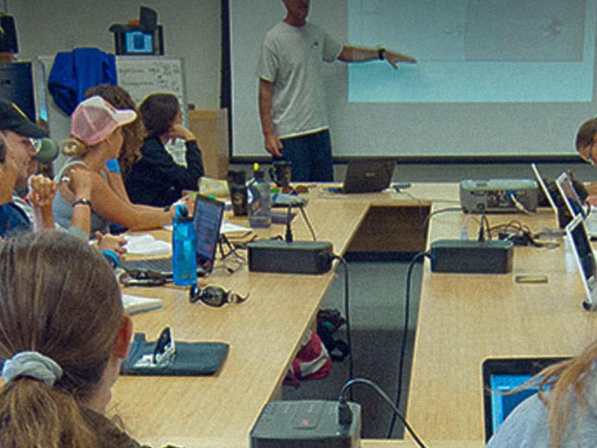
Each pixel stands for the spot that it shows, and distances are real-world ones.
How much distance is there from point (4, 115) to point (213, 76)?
151 inches

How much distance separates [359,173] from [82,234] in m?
2.32

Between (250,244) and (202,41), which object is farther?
(202,41)

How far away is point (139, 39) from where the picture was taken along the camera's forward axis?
656 cm

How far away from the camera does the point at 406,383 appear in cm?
440

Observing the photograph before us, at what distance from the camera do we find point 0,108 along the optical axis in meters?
3.43

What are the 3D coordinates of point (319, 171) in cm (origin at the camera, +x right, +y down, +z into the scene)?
(13, -34, 656)

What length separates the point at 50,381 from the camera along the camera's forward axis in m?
1.13

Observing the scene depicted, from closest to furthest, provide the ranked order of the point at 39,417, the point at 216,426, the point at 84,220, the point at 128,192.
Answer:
the point at 39,417
the point at 216,426
the point at 84,220
the point at 128,192

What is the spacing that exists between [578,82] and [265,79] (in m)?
2.10

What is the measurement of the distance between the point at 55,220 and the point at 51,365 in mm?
2841

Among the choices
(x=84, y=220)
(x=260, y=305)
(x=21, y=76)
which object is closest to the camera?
(x=260, y=305)

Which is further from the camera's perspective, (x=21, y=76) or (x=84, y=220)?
(x=21, y=76)

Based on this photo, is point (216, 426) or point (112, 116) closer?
point (216, 426)

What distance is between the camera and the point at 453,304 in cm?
295

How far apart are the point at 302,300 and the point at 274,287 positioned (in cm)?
19

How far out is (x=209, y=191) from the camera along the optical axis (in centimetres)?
480

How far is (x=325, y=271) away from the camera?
11.0 feet

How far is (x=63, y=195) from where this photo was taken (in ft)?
12.9

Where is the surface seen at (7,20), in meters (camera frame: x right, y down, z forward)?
(-1.73, -1.21, 6.11)

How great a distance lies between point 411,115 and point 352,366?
285 cm

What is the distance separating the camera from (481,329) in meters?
2.69

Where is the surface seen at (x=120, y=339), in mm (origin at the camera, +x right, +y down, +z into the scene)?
(-227, 148, 1310)
